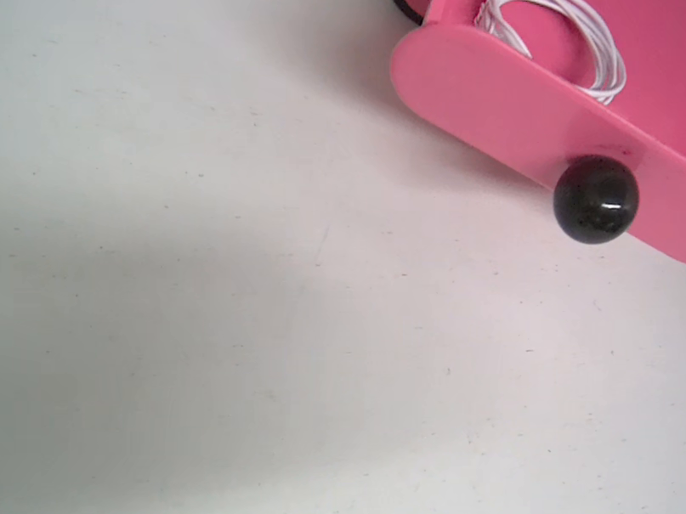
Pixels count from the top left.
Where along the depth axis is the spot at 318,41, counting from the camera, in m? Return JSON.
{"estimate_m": 0.293}
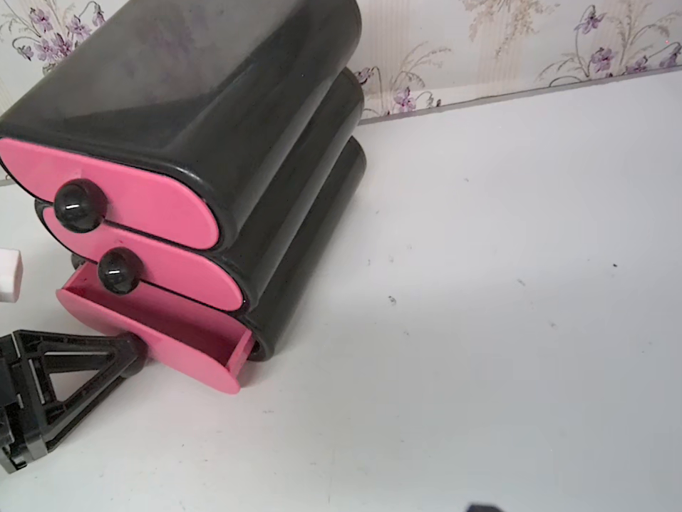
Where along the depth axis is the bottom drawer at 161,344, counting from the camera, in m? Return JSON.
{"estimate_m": 0.341}
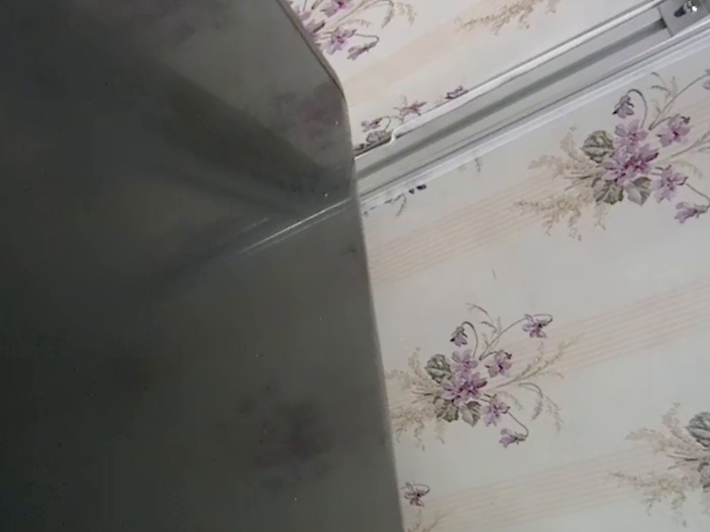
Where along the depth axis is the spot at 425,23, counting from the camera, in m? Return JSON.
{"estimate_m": 0.538}
